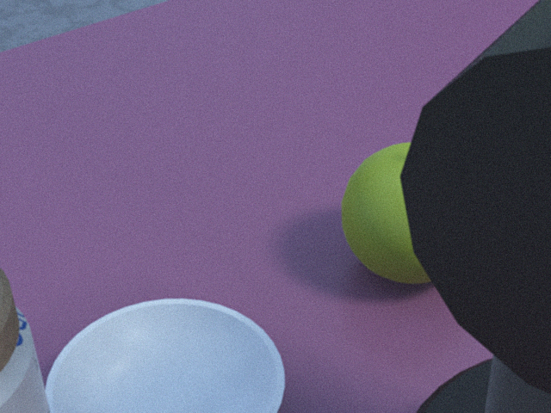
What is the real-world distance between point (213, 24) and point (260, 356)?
308mm

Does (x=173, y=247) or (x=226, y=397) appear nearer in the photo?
(x=226, y=397)

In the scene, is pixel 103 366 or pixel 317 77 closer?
pixel 103 366

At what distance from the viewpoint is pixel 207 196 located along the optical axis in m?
0.541

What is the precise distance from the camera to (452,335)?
461 mm

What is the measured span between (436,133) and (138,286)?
0.270m

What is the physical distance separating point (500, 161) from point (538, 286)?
0.111 feet

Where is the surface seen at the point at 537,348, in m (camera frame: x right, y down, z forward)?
(0.064, 0.035, 0.262)

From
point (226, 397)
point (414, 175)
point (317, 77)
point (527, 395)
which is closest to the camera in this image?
point (414, 175)

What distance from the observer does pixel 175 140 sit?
0.580 metres

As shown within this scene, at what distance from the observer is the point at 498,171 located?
0.785 ft

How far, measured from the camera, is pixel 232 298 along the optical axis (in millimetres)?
483

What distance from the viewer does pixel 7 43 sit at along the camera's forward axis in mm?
2160

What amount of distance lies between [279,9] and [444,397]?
0.366 meters

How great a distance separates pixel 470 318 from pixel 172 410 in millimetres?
189

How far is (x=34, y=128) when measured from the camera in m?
0.593

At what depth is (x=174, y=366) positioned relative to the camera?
444 mm

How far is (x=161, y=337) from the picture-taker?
44.8cm

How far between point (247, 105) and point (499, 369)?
31.6 cm

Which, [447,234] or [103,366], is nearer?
[447,234]

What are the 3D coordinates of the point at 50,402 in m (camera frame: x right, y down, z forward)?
(-0.086, 0.074, 0.406)

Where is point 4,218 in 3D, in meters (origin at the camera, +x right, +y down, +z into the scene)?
(-0.135, 0.006, 0.531)

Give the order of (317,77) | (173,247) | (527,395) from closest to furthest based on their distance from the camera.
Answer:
(527,395) < (173,247) < (317,77)
